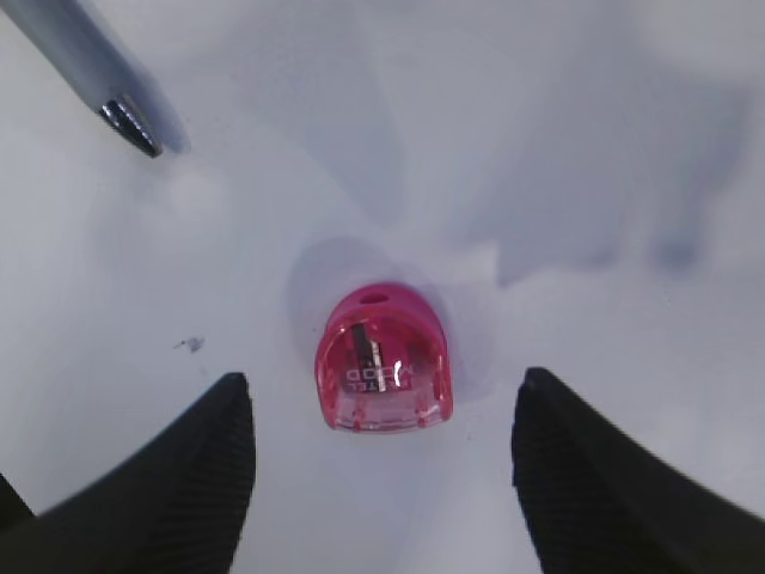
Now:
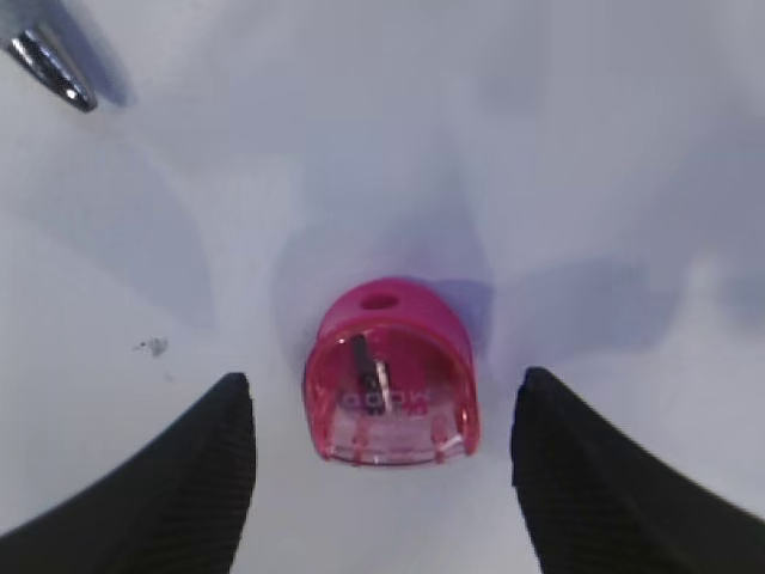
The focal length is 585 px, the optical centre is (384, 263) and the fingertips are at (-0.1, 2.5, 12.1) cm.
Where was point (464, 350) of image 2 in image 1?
[439, 336]
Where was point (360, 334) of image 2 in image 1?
[359, 322]
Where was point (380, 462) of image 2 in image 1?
[375, 428]
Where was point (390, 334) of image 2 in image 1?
[382, 323]
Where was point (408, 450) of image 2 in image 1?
[396, 419]
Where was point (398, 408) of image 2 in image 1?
[389, 381]
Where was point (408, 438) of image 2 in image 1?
[396, 409]
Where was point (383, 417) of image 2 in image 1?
[376, 393]
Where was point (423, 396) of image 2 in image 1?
[408, 370]
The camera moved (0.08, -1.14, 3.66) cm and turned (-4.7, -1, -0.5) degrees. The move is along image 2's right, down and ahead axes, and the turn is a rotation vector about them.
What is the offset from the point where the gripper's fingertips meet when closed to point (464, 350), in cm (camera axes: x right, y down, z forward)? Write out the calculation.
Same point in image 1: (439, 336)
Lens distortion: small
Corrected for the turn = (439, 336) rotated by (4.7, 1, 0.5) degrees = (448, 288)
Disparity in y = 288 − 350 = -62 px
Pixels from centre = 288 − 263 = 25 px
Depth = (focal length × move down − pixels from centre × move ahead) ÷ disparity = (585 × (-1.14) − 25 × 3.66) ÷ (-62) = (-666.9 − 91.5) ÷ (-62) = -758.4 ÷ (-62) = 12.2 cm
Right of the camera = (x − centre x) × depth ÷ focal length = (464 − 384) × 12.2 ÷ 585 = 1.7 cm
Down from the camera = (y − centre y) × depth ÷ focal length = (350 − 263) × 12.2 ÷ 585 = 1.8 cm
From the fingertips = (right, down, depth) − fingertips = (1.7, 1.8, 12.2) − (-0.1, 2.5, 12.1) = (1.8, -0.7, 0.1) cm
Would the fingertips close on that exact spot? yes
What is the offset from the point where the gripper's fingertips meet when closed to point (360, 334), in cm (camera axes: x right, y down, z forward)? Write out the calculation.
Same point in image 1: (359, 322)
Lens distortion: small
Corrected for the turn = (359, 322) rotated by (4.7, 1, 0.5) degrees = (369, 274)
Disparity in y = 274 − 334 = -60 px
Pixels from centre = 274 − 263 = 11 px
Depth = (focal length × move down − pixels from centre × move ahead) ÷ disparity = (585 × (-1.14) − 11 × 3.66) ÷ (-60) = (-666.9 − 40.26) ÷ (-60) = -707.16 ÷ (-60) = 11.8 cm
Right of the camera = (x − centre x) × depth ÷ focal length = (360 − 384) × 11.8 ÷ 585 = -0.5 cm
Down from the camera = (y − centre y) × depth ÷ focal length = (334 − 263) × 11.8 ÷ 585 = 1.4 cm
From the fingertips = (right, down, depth) − fingertips = (-0.5, 1.4, 11.8) − (-0.1, 2.5, 12.1) = (-0.4, -1.1, -0.3) cm
Would the fingertips close on that exact spot? maybe
